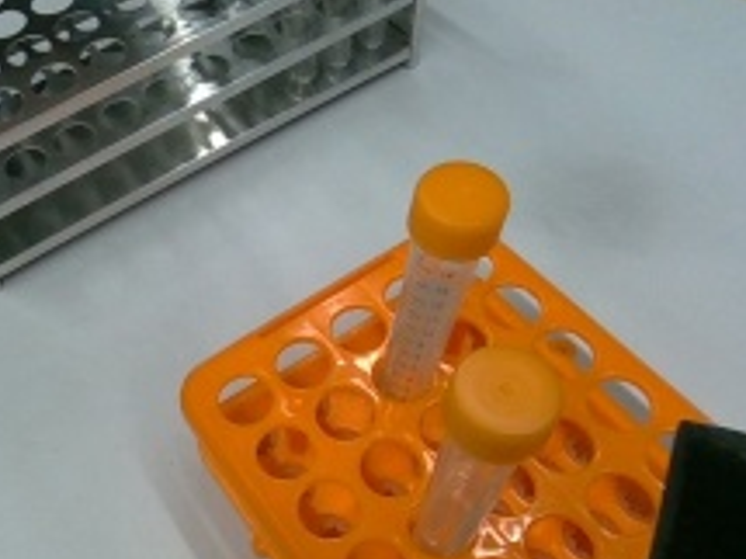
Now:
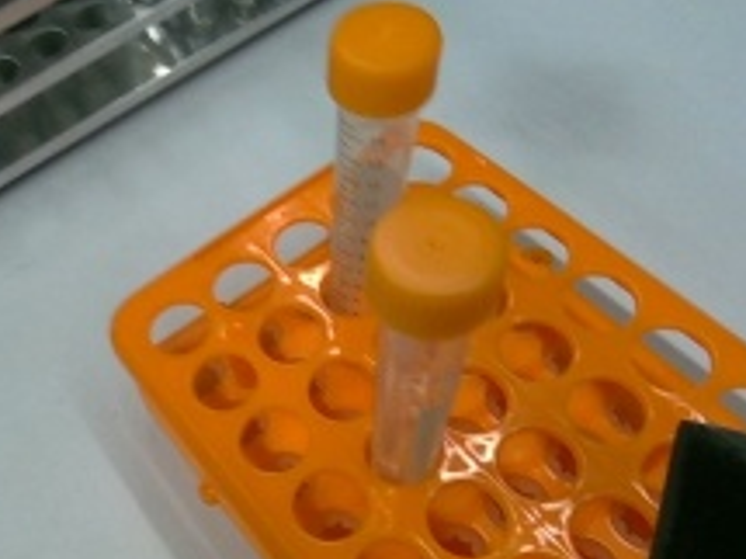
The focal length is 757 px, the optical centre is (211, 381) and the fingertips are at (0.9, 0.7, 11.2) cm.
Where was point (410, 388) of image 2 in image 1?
[458, 478]
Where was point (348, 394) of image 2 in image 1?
[394, 470]
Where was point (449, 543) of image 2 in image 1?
out of view
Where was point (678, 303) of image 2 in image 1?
[688, 410]
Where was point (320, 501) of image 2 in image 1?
out of view
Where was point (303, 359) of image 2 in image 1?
[355, 435]
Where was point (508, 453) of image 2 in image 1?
[532, 532]
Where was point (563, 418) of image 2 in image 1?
[584, 508]
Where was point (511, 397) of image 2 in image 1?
[539, 486]
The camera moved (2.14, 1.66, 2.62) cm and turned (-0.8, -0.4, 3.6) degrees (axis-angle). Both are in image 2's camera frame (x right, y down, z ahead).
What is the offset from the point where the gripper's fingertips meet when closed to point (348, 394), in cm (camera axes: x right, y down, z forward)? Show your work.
Match in image 1: (394, 470)
Lens distortion: small
With the camera's turn undone = (394, 470) rotated by (0.8, 0.4, -3.6) degrees = (404, 448)
Disparity in x = 404 - 348 = 56 px
Pixels from centre = 404 - 211 = 193 px
Depth = (focal length * move right - pixels from centre * move ahead) / disparity = (757 * 2.14 - 193 * 2.62) / 56 = (1619.98 - 505.66) / 56 = 1114.32 / 56 = 19.9 cm
Right of the camera = (x - centre x) * depth / focal length = (348 - 211) * 19.9 / 757 = 3.6 cm
Down from the camera = (y - centre y) * depth / focal length = (394 - 381) * 19.9 / 757 = 0.3 cm
From the fingertips = (right, down, depth) - fingertips = (3.6, 0.3, 19.9) - (0.9, 0.7, 11.2) = (2.7, -0.4, 8.7) cm
Between the fingers? no
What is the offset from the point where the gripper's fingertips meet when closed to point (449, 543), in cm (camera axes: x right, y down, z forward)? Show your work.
Match in image 1: out of view, so can't triangulate
Estimated depth ~ 17.7 cm
Right of the camera = (x - centre x) * depth / focal length = (449 - 211) * 17.7 / 757 = 5.6 cm
Down from the camera = (y - centre y) * depth / focal length = (543 - 381) * 17.7 / 757 = 3.8 cm
From the fingertips = (right, down, depth) - fingertips = (5.6, 3.8, 17.7) - (0.9, 0.7, 11.2) = (4.7, 3.1, 6.5) cm
Between the fingers? no
